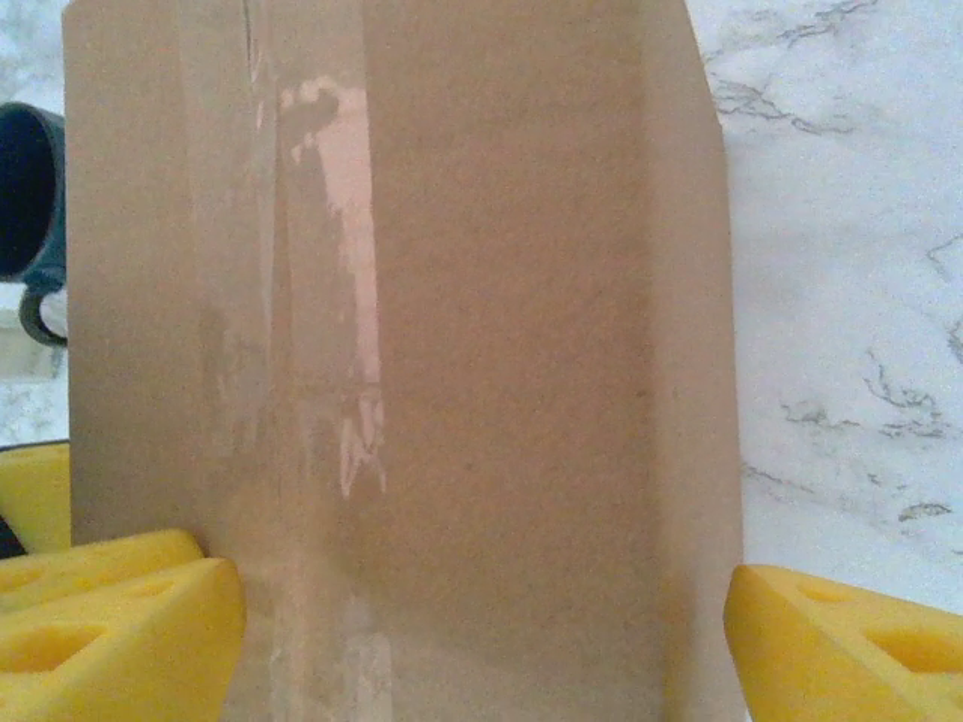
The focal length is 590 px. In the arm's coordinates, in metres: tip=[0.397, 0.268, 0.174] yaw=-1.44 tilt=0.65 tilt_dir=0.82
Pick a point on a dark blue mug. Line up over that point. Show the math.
Dark blue mug: at (27, 196)
Spot straight below the gripper: (484, 594)
Offset right in the image ≈ -0.336 m
Offset up in the image ≈ 0.146 m
Image right, in the arm's axes = (cos(yaw), sin(yaw)) = (cos(-1.44), sin(-1.44)) = (0.130, -0.991)
Image up, in the arm's axes = (-sin(yaw), cos(yaw)) = (0.991, 0.130)
Move = offset right * image right + offset up * image up = -0.336 * (0.130, -0.991) + 0.146 * (0.991, 0.130) = (0.101, 0.352) m
Target = tip + move = (0.397, 0.268) + (0.101, 0.352) = (0.498, 0.620) m
Length of the move = sqrt(0.101^2 + 0.352^2) = 0.366 m
Lined up before moving (within 0.02 m)? 0.366 >= 0.02, so no
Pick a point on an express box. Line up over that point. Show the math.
Express box: at (407, 361)
Spot straight below the gripper: (484, 594)
Offset right in the image ≈ -0.009 m
Offset up in the image ≈ 0.037 m
Image right, in the arm's axes = (cos(yaw), sin(yaw)) = (cos(-1.44), sin(-1.44)) = (0.130, -0.991)
Image up, in the arm's axes = (-sin(yaw), cos(yaw)) = (0.991, 0.130)
Move = offset right * image right + offset up * image up = -0.009 * (0.130, -0.991) + 0.037 * (0.991, 0.130) = (0.035, 0.014) m
Target = tip + move = (0.397, 0.268) + (0.035, 0.014) = (0.432, 0.282) m
Length of the move = sqrt(0.035^2 + 0.014^2) = 0.038 m
Lined up before moving (within 0.02 m)? 0.038 >= 0.02, so no
